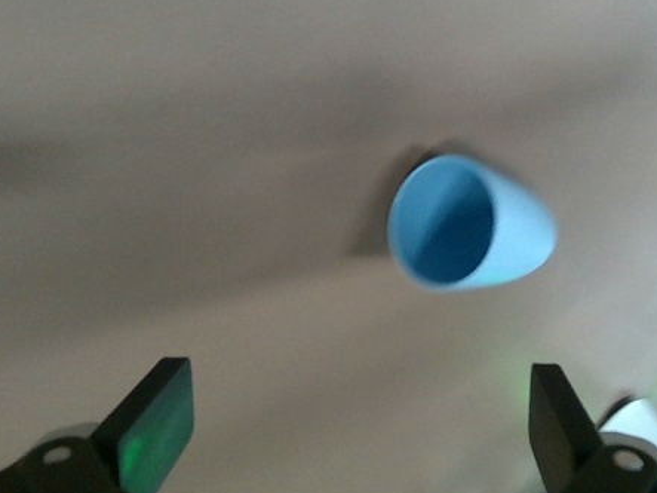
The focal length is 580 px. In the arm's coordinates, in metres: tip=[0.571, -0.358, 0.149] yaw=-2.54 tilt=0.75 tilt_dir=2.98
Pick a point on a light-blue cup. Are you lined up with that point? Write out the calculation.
Light-blue cup: at (467, 229)
Going straight down, the gripper lands at: (192, 166)
Gap right in the image ≈ 0.165 m
Gap up in the image ≈ -0.106 m
Image right, in the arm's axes = (cos(yaw), sin(yaw)) = (cos(-2.54), sin(-2.54)) = (-0.824, -0.566)
Image up, in the arm's axes = (-sin(yaw), cos(yaw)) = (0.566, -0.824)
Move = gap right × image right + gap up × image up = 0.165 × (-0.824, -0.566) + (-0.106) × (0.566, -0.824) = (-0.196, -0.006) m
Goal = tip + move = (0.571, -0.358) + (-0.196, -0.006) = (0.375, -0.364) m
Distance to move = √((-0.196)² + (-0.006)²) = 0.196 m
Lined up (within 0.02 m)? 0.196 ≥ 0.02, so no
